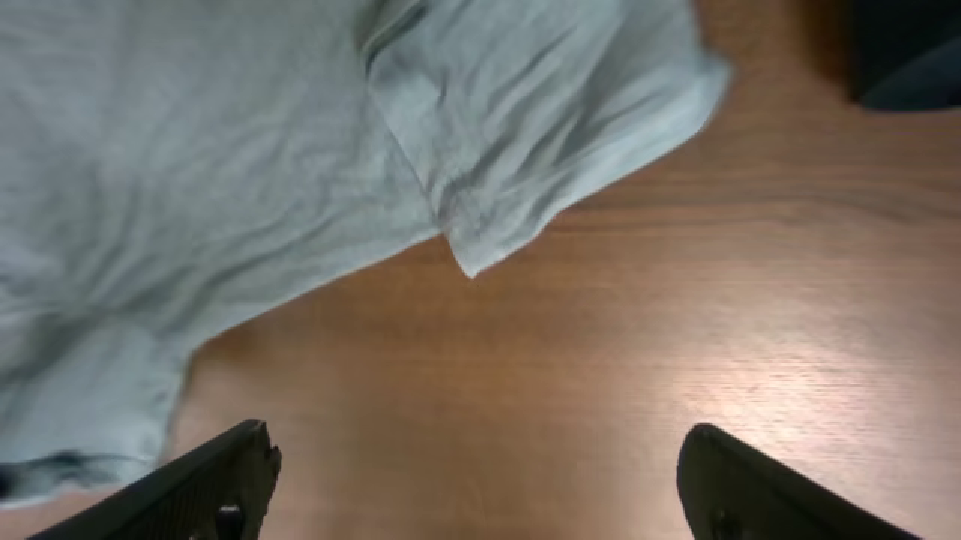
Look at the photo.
**For the cloth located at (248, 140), what's the left/right correction for the gripper in cm? Leave out the unit. Use signs: + is right.**
-11.3

**How far forward along the gripper's axis does the cloth sit relative to the gripper's fingertips in cm? Leave out the unit.**
17.0

